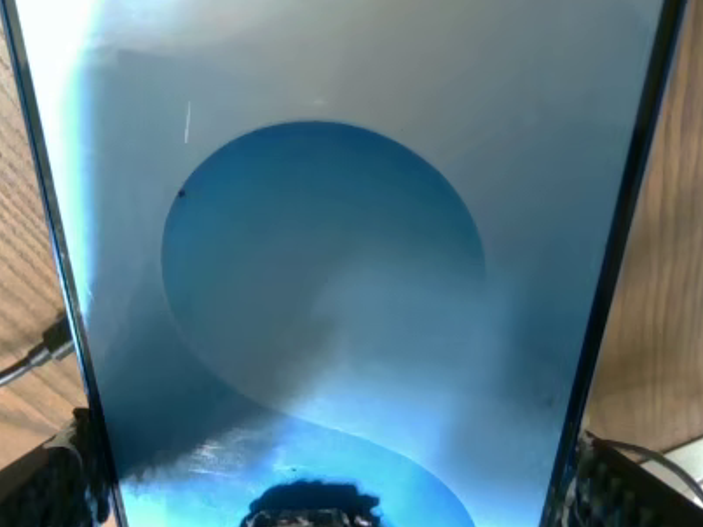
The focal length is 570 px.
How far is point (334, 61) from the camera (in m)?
0.067
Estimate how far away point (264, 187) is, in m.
0.073
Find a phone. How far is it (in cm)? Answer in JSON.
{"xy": [341, 124], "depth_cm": 7.0}
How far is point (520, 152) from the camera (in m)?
0.071
